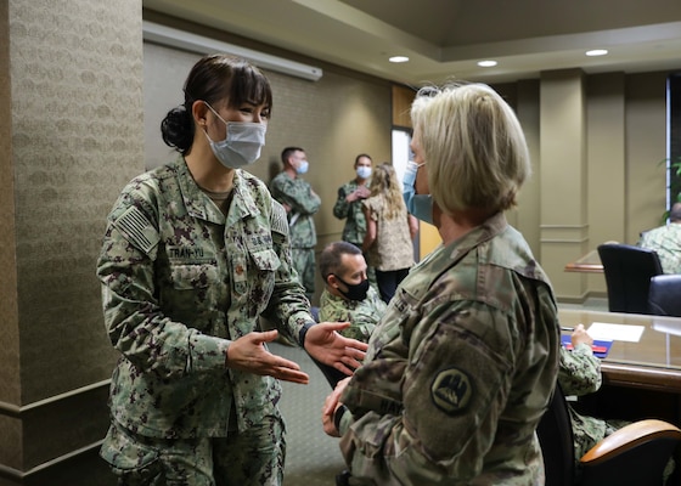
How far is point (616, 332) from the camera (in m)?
2.479
